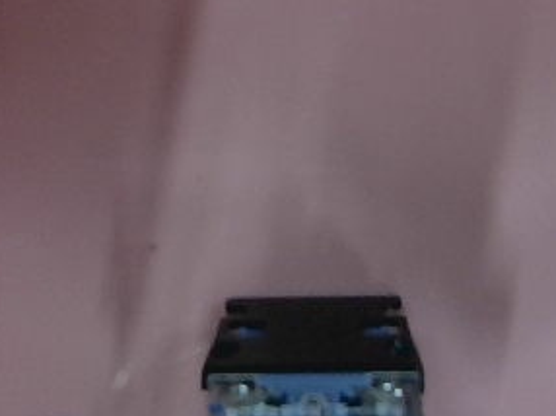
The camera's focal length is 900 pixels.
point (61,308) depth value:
17.1 cm
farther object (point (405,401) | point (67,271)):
point (67,271)
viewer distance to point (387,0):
15.1 cm
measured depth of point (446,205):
16.3 cm
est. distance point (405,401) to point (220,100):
5.9 cm
